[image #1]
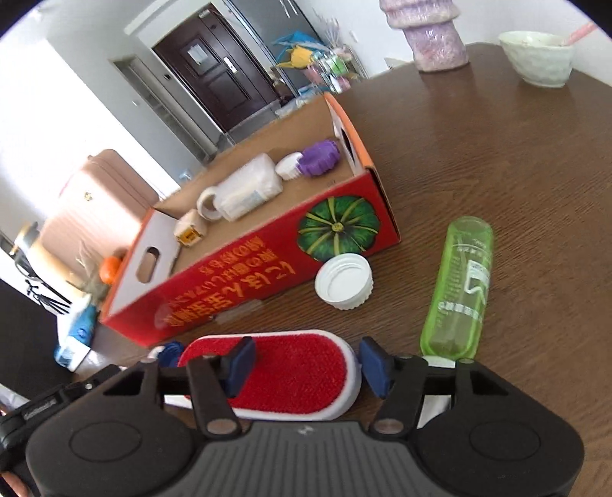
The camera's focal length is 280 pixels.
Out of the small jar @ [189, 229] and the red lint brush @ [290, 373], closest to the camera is the red lint brush.
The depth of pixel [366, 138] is 32.5 cm.
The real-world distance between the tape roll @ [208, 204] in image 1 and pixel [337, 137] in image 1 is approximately 19.8 cm.
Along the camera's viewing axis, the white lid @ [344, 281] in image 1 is 19.1 cm out.
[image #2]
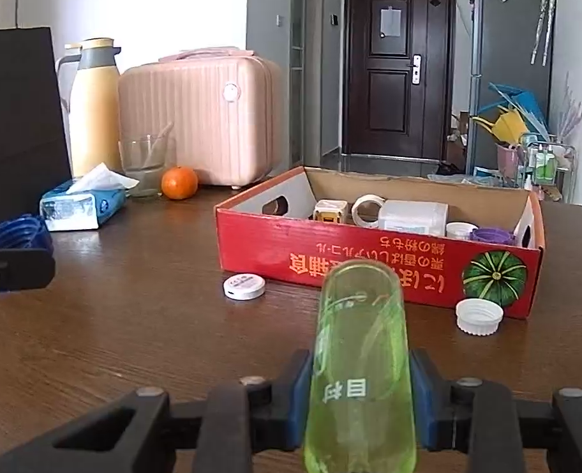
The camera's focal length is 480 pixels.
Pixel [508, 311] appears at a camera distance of 38.9 cm.
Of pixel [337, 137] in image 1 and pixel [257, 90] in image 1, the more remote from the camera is pixel [257, 90] in image 1.
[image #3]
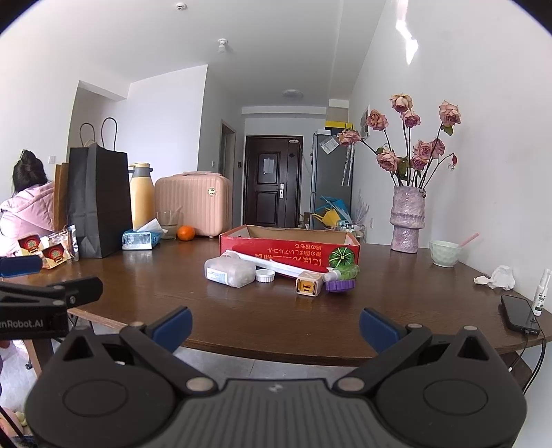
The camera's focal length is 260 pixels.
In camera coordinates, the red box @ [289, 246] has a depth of 57.4 cm.
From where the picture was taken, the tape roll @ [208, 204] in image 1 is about 37.5 cm away.
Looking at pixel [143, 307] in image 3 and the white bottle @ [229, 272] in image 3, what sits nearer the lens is pixel [143, 307] in image 3.
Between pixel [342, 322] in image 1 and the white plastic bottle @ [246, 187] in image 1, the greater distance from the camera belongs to the white plastic bottle @ [246, 187] in image 1.
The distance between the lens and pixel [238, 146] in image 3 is 461.6 cm.
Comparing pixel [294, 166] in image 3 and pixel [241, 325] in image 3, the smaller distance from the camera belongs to pixel [241, 325] in image 3.
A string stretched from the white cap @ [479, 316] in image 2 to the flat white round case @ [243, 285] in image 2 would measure 22.3 cm.
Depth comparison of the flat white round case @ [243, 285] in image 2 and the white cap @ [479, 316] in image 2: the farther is the flat white round case.
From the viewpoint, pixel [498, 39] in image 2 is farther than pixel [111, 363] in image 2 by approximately 237.3 cm.
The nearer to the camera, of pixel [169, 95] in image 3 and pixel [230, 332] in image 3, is pixel [230, 332] in image 3.
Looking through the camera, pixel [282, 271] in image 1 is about 21.6 cm away.
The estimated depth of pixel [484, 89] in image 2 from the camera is 287.4 cm.
